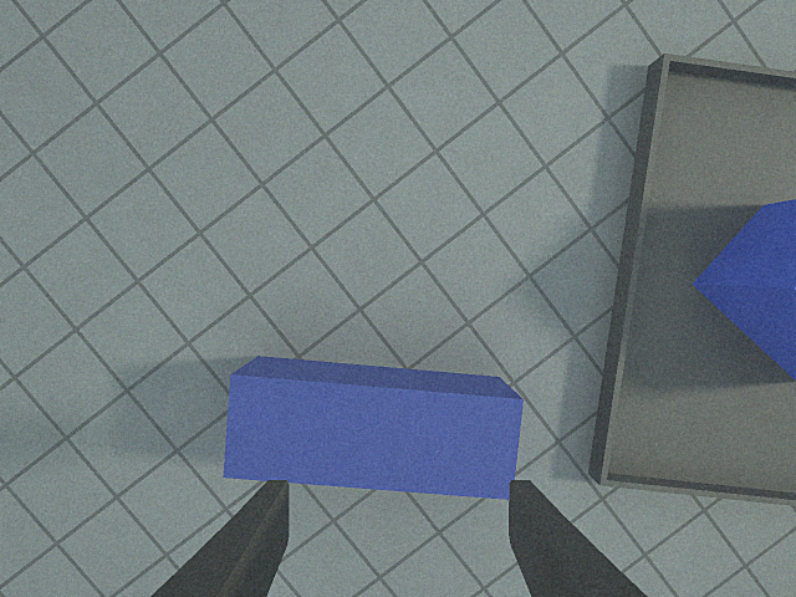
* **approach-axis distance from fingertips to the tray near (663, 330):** 3.3in
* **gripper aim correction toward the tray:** right 4.3in and up 1.2in
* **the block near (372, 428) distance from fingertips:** 2.1in
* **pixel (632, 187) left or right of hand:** right
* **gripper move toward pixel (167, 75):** left 3.6in, up 5.2in and forward 3.1in
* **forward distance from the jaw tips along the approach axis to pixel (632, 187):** 3.3in
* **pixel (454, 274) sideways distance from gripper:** right 0.9in
